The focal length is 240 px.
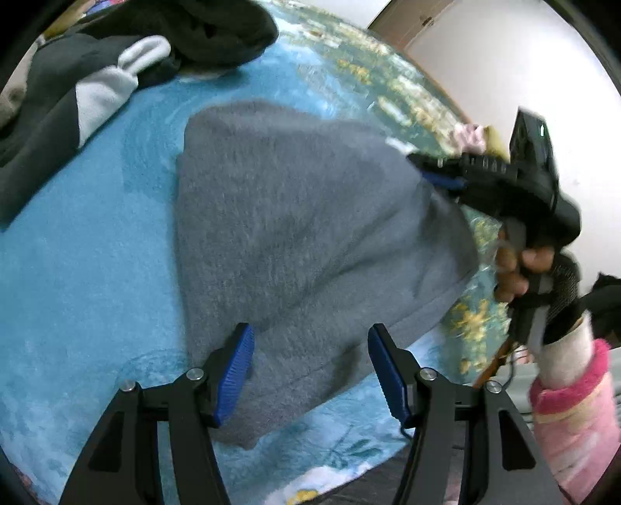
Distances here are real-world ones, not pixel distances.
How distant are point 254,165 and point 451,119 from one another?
0.840 metres

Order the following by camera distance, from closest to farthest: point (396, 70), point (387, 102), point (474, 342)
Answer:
point (474, 342) < point (387, 102) < point (396, 70)

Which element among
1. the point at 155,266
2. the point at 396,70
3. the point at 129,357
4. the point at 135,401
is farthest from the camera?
the point at 396,70

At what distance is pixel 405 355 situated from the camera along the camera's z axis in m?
0.085

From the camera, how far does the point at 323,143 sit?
147mm

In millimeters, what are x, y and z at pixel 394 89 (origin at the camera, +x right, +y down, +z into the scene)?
(208, -434, 443)

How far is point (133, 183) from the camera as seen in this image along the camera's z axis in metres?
0.139

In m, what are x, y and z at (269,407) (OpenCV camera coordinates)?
(-0.023, 0.081, 0.117)

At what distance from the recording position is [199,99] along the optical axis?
0.636 feet

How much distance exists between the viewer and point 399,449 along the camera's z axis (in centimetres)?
16.5

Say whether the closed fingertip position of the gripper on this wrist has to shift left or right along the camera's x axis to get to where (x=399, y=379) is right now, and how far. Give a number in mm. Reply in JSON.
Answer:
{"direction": "right", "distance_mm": 32}

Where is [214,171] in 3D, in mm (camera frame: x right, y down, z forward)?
(-59, -58, 131)

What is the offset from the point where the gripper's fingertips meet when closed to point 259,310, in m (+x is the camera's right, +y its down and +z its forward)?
(-0.027, -0.010, -0.005)

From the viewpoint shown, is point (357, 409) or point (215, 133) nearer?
point (215, 133)

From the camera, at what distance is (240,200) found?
129 millimetres

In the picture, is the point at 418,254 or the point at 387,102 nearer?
the point at 418,254

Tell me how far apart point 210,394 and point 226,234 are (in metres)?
0.086

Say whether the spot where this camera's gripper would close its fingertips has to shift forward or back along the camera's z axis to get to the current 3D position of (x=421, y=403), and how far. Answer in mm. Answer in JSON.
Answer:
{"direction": "back", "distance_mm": 68}

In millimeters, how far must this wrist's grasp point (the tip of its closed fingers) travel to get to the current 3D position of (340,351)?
27

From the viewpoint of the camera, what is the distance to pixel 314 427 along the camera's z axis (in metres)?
0.146

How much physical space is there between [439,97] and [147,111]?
3.427ft

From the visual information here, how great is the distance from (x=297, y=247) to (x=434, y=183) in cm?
15.8

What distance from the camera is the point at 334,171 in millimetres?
146

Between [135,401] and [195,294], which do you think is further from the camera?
[195,294]

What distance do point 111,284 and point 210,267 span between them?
0.076 m

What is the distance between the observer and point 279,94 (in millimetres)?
247
